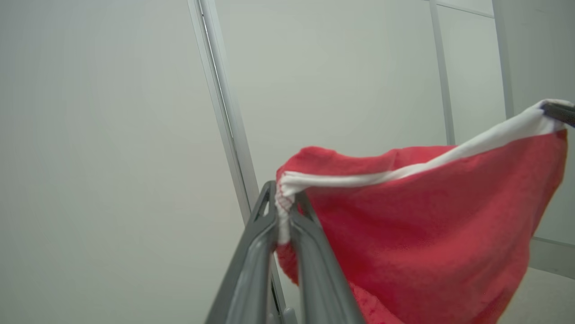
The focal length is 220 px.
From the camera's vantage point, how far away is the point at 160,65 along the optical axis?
21.46 inches

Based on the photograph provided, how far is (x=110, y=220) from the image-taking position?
509 mm

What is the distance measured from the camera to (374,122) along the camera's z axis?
871 millimetres

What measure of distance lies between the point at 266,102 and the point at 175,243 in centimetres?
46.9

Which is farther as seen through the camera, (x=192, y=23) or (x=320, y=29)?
(x=320, y=29)

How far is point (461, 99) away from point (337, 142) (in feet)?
2.349

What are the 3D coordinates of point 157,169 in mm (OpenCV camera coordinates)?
(-332, -7, 551)

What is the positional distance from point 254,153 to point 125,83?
35.9 cm

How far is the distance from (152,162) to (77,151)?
0.503 ft

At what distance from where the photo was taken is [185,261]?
0.590 meters

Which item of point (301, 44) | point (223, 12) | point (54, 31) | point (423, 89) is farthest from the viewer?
point (423, 89)

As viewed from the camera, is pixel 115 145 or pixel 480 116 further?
pixel 480 116

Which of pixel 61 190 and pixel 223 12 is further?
pixel 223 12

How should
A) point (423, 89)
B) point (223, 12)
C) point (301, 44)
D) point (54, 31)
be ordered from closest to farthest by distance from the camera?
1. point (54, 31)
2. point (223, 12)
3. point (301, 44)
4. point (423, 89)

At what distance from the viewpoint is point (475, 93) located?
100.3 centimetres

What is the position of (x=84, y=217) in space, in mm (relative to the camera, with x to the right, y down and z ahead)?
(-465, 103, 485)

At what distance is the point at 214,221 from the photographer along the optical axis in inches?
24.49

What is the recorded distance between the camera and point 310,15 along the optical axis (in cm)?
71.4

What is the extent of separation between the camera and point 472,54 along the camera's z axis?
3.228 ft

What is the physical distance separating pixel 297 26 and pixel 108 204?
73.3 cm

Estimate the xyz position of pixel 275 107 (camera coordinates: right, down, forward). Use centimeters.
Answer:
(-4.0, -19.9, 67.9)

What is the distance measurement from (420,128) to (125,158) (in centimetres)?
112.6

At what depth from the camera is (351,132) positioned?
0.819 meters
